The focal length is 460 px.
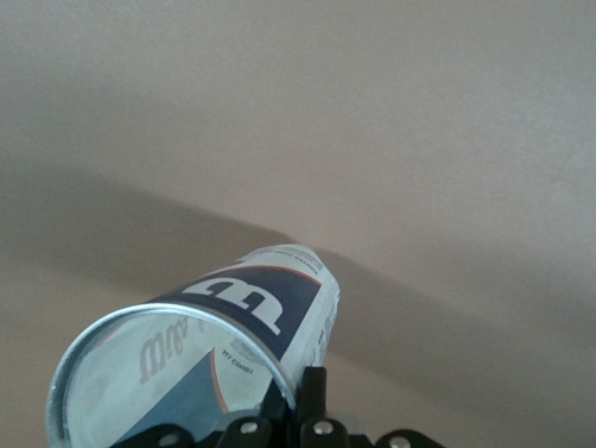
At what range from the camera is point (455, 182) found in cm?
33.5

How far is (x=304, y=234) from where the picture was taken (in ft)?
1.143

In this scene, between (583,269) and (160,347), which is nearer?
(160,347)

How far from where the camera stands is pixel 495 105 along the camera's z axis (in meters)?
0.321

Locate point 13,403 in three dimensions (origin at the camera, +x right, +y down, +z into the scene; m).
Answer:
(-0.236, 0.150, 0.392)

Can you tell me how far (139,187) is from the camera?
1.138 ft

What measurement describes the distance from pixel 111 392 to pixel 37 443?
30.5 centimetres

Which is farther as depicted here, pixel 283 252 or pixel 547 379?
pixel 547 379

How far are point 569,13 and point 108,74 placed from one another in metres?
0.321

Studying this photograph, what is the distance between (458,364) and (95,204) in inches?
12.20

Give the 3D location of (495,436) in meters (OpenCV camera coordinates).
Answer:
(0.170, 0.183, 0.378)

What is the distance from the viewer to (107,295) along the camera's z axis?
1.203 feet

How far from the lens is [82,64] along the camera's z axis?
1.084ft

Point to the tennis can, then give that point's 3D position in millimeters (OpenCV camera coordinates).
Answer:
(255,302), at (-14, 27, 160)

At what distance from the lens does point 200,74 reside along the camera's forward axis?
0.328 m

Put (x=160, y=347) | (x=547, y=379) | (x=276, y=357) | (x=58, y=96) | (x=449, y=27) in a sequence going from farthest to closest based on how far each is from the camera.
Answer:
1. (x=547, y=379)
2. (x=58, y=96)
3. (x=449, y=27)
4. (x=160, y=347)
5. (x=276, y=357)

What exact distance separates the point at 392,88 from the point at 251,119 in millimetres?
102

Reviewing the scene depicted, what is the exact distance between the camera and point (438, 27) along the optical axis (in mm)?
313
